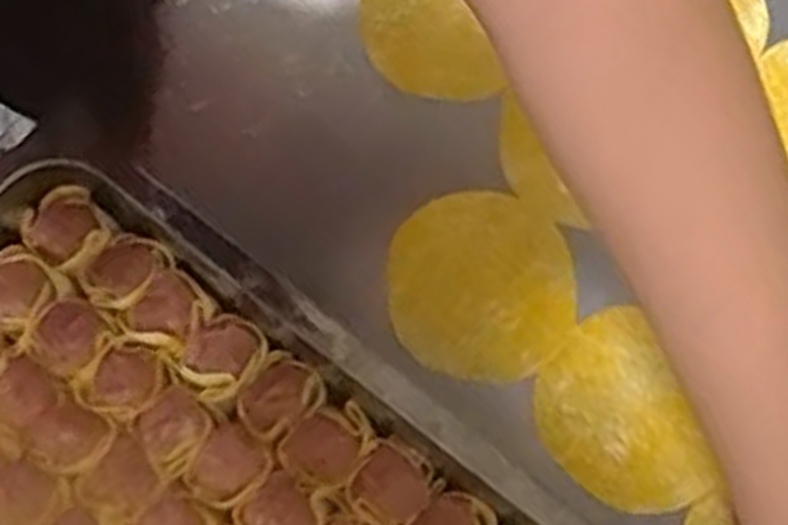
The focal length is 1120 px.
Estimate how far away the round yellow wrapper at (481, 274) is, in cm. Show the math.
Edges: (385, 283), (576, 283)
Physical size ≈ 8.4 cm
Apparent size = 576 − 385 = 191 px
Distance from the camera = focal length × physical size ÷ apparent size = 1120 × 8.4 ÷ 191 = 49.3 cm
